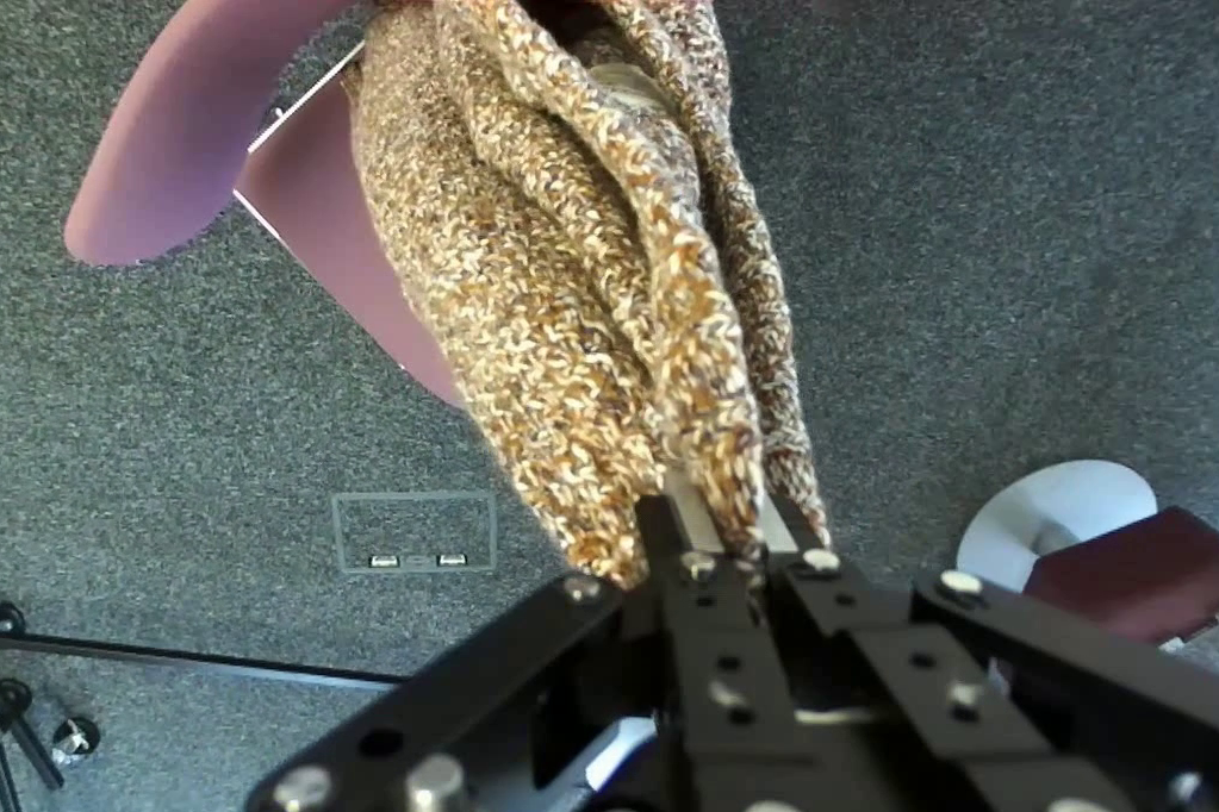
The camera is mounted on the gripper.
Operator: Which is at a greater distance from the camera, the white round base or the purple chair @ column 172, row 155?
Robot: white round base
